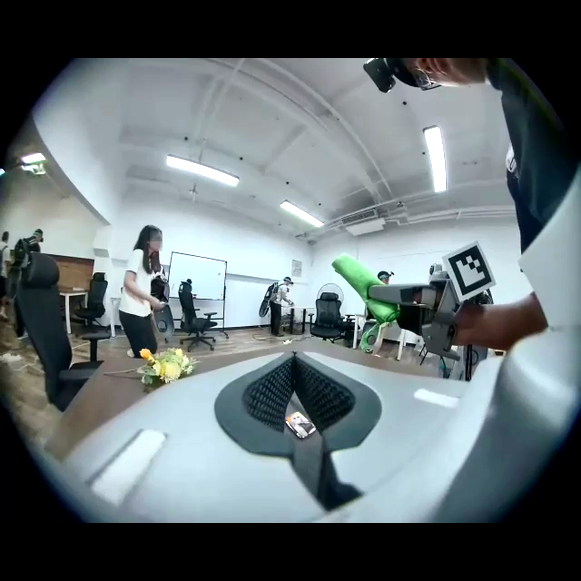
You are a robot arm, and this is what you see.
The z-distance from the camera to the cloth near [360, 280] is 0.23 metres.
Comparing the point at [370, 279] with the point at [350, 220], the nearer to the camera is the point at [370, 279].
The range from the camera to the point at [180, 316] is 2.38 metres.
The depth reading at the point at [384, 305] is 0.19 metres.
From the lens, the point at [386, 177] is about 1.95 metres away.
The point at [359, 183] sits 2.28 metres from the camera.
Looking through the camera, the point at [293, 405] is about 0.28 metres away.
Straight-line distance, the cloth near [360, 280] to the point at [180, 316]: 3.34 metres.
